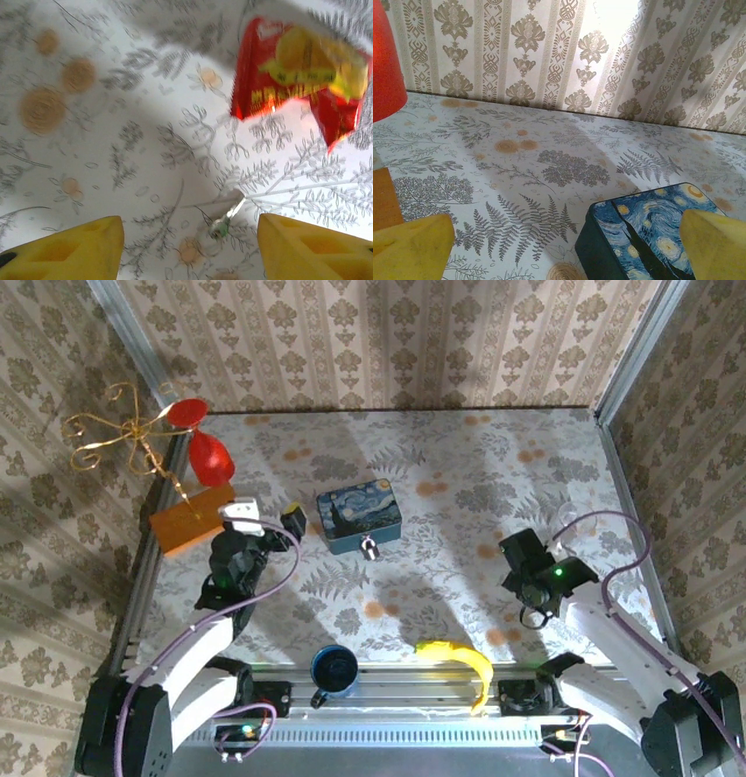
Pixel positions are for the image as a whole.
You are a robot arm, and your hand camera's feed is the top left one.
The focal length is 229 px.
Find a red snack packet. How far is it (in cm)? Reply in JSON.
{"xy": [297, 70], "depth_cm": 12.8}
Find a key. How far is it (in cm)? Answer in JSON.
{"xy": [226, 219], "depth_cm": 17.1}
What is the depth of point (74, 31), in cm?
18.2
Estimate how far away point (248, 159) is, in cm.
17.1
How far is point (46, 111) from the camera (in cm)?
18.3
